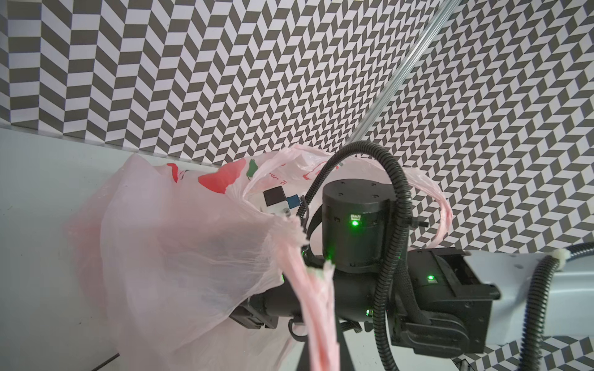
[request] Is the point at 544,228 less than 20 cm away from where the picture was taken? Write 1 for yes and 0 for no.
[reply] 0
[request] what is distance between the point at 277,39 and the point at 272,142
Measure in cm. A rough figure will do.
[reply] 24 cm
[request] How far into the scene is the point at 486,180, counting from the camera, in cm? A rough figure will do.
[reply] 58 cm
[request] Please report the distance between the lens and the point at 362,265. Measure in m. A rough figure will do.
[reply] 0.17 m
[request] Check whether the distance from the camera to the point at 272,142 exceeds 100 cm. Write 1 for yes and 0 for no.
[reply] 0
